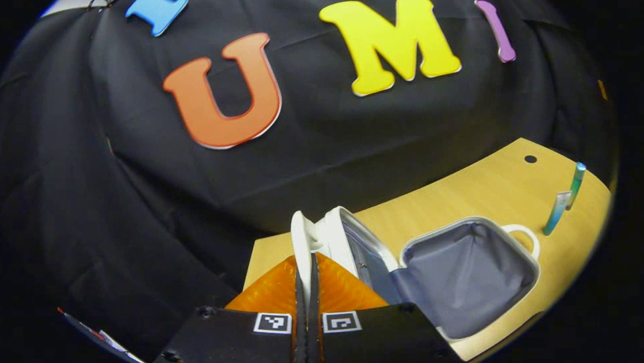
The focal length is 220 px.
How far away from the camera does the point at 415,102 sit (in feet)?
1.562

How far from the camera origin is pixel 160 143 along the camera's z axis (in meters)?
0.438

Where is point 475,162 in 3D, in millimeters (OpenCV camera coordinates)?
(532, -60, 584)

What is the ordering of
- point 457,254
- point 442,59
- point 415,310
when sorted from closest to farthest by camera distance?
1. point 415,310
2. point 457,254
3. point 442,59

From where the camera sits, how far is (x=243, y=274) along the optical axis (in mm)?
669

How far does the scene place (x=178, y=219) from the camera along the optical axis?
53.2cm

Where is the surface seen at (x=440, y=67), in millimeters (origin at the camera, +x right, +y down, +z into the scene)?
(337, -345, 434)

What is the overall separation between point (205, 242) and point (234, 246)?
9.8 centimetres

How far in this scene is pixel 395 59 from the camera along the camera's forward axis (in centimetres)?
42.4

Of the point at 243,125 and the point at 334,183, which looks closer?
the point at 243,125

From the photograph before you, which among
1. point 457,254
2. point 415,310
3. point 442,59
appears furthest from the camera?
point 442,59

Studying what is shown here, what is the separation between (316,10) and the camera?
355mm

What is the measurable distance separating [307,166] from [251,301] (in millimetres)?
462

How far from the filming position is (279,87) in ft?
1.456

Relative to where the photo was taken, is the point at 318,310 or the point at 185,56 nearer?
the point at 318,310

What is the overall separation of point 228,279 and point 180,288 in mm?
203

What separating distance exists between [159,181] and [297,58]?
0.531m

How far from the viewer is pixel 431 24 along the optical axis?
0.371 meters

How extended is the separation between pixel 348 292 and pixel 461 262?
1.209 ft

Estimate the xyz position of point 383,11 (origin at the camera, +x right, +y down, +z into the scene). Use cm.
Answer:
(17.4, -49.3, 35.8)

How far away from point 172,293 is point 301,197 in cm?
53.6

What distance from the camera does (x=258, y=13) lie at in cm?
34.9

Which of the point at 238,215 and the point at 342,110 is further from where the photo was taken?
the point at 238,215
